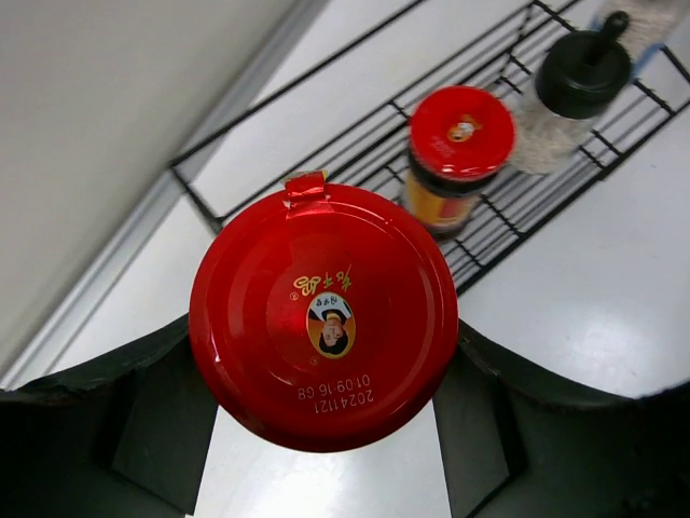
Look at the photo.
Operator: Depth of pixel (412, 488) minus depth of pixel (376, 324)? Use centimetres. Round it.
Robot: 35
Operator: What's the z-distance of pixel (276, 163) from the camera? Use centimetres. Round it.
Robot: 57
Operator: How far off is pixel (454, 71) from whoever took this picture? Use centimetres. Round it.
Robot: 60
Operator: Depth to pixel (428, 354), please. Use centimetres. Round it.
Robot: 10
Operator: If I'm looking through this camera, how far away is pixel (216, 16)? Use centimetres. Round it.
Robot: 52
